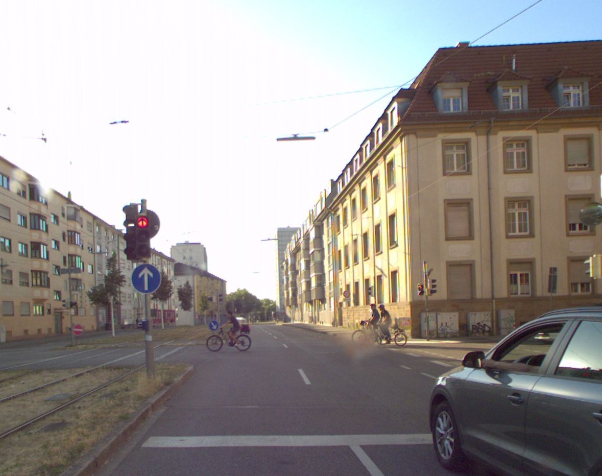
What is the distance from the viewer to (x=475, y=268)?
1130 inches

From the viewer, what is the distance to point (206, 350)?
68.2 ft

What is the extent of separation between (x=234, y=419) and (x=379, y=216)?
93.7 feet

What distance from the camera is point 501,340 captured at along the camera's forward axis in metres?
4.40

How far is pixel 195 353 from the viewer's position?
1904 centimetres

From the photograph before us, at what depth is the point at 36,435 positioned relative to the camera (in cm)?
546

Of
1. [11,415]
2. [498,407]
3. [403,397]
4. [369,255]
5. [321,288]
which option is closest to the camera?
[498,407]

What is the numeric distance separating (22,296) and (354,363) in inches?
1538

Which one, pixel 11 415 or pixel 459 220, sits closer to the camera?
pixel 11 415

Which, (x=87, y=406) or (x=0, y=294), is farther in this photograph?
(x=0, y=294)

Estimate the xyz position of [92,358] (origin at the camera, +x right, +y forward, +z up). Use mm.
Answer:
(-7889, 17408, -4432)

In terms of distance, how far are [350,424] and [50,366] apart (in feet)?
38.7

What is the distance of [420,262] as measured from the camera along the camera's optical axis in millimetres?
28469

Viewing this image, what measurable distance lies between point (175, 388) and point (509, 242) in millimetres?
23964

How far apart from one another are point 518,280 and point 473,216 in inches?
169

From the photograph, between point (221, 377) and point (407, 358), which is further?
point (407, 358)

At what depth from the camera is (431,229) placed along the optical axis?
28.6m

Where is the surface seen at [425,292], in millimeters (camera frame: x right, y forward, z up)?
(6624, 28064, -3056)

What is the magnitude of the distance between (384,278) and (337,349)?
44.0ft

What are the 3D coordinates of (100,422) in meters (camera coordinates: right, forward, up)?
(-2.66, 5.99, -2.39)

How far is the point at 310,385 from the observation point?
34.1 ft

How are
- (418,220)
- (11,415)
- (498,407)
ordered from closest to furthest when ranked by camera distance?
(498,407) < (11,415) < (418,220)

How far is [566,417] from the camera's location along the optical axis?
3141 millimetres
